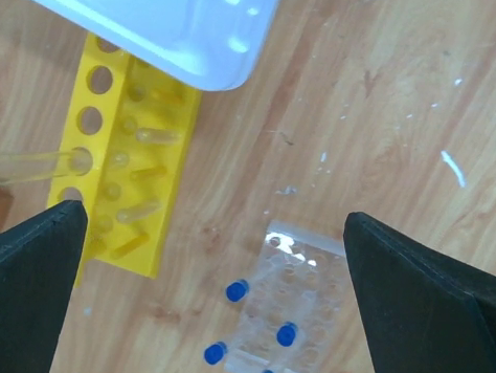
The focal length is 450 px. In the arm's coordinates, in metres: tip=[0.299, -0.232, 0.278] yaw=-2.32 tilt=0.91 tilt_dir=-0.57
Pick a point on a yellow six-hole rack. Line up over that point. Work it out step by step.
Yellow six-hole rack: pixel (125, 175)
Spot straight below the gripper: (283, 185)
Error right in the image ≈ -0.139 m
Error up in the image ≈ 0.006 m
Image right, in the arm's axes = (cos(yaw), sin(yaw)) = (cos(-2.32), sin(-2.32)) = (-0.681, -0.732)
Image up, in the arm's axes = (-sin(yaw), cos(yaw)) = (0.732, -0.681)
Move = error right · image right + error up · image up = -0.139 · (-0.681, -0.732) + 0.006 · (0.732, -0.681) = (0.099, 0.098) m
Goal = tip + move = (0.299, -0.232) + (0.099, 0.098) = (0.398, -0.134) m
Distance to move = √(0.099² + 0.098²) = 0.139 m
Already lined up (within 0.02 m)? 0.139 ≥ 0.02, so no
